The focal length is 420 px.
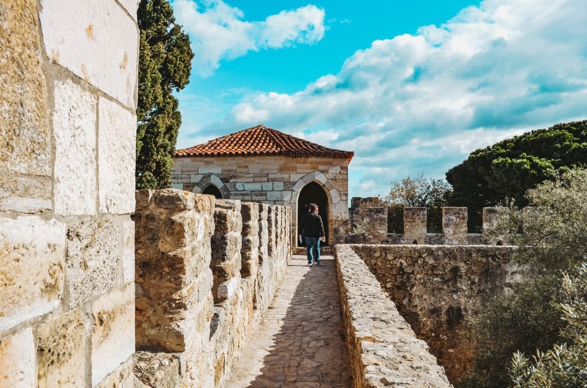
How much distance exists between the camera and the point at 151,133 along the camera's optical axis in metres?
11.7

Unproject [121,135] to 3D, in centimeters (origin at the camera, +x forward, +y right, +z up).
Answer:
(146, -60, 20)

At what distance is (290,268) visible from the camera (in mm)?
9500

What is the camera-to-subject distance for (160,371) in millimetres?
1851

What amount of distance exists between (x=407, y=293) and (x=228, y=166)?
7.29 meters

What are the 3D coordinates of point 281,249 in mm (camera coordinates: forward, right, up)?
(8336, -235, -1118)

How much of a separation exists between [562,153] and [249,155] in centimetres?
1733

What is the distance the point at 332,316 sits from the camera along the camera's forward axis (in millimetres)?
5473

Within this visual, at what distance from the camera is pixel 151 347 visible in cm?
206

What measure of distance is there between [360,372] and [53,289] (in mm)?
1963

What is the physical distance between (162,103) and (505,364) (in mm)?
10547

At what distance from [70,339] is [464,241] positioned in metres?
12.1

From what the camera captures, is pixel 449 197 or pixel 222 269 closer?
pixel 222 269

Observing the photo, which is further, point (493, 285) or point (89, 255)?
point (493, 285)

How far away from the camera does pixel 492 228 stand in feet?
31.7

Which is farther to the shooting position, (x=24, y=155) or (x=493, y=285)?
(x=493, y=285)

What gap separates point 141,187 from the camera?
35.7 ft

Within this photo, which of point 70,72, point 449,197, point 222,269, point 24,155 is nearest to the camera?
point 24,155

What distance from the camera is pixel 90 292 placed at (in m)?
1.25

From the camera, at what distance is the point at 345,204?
1334 cm

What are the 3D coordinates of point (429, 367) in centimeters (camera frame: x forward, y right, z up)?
(244, 80, -101)

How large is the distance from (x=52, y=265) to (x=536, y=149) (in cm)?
2567

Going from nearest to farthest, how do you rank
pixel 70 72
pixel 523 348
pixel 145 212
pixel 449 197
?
pixel 70 72 → pixel 145 212 → pixel 523 348 → pixel 449 197
